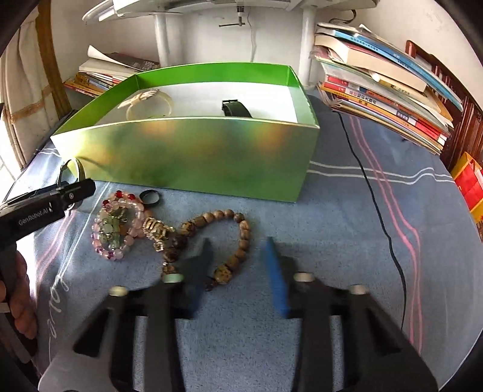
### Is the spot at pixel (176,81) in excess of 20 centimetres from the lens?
Yes.

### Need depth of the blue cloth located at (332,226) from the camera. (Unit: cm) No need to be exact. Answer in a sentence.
The range from the camera to the blue cloth located at (332,226) is 14 centimetres.

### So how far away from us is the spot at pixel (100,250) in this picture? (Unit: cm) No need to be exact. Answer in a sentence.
In camera coordinates, the spot at pixel (100,250) has a depth of 12 centimetres.

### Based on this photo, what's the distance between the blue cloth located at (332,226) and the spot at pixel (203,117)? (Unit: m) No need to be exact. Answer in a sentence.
A string stretched from the blue cloth located at (332,226) to the spot at pixel (203,117) would measure 0.13 metres.

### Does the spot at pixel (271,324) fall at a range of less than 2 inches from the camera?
No.

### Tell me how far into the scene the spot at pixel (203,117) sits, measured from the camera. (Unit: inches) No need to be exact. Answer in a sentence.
Relative to the camera, the spot at pixel (203,117) sits at a depth of 4 inches.

